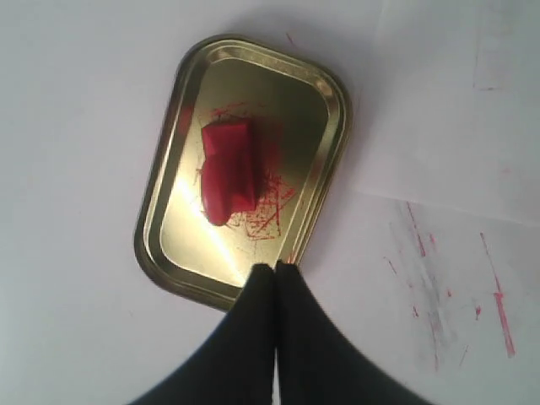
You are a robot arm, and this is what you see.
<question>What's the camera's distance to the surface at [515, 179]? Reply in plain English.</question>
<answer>The surface at [515, 179] lies at roughly 20.5 cm from the camera.</answer>
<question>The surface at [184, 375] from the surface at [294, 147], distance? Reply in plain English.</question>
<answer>A straight line from the surface at [184, 375] to the surface at [294, 147] would be 15.0 cm long.</answer>
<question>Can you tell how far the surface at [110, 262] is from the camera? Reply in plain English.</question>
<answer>The estimated depth of the surface at [110, 262] from the camera is 23.0 cm.</answer>
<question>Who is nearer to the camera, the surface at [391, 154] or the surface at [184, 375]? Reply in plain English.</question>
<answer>Between the surface at [184, 375] and the surface at [391, 154], the nearer to the camera turns out to be the surface at [184, 375].</answer>
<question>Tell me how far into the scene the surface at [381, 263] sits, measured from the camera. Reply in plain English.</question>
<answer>The depth of the surface at [381, 263] is 22.0 cm.</answer>
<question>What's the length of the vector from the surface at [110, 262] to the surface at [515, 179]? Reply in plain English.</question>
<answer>The surface at [515, 179] lies at a distance from the surface at [110, 262] of about 21.3 cm.</answer>
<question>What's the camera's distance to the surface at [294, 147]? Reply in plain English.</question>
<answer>In camera coordinates, the surface at [294, 147] has a depth of 20.7 cm.</answer>
